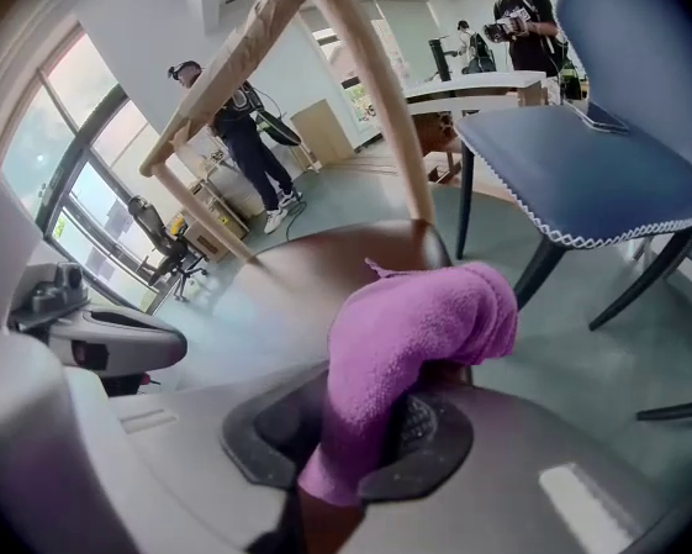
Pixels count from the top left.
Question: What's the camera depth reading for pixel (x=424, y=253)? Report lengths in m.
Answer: 0.15 meters

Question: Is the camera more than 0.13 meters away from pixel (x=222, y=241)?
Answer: yes

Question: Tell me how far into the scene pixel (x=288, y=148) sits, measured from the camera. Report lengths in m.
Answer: 1.99 meters

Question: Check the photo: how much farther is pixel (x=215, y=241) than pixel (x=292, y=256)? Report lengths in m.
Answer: 1.42 meters

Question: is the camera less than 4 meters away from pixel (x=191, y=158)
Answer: yes

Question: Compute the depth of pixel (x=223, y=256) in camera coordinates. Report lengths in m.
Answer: 1.79 meters

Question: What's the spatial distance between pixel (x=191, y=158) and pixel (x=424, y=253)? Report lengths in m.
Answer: 2.81 meters

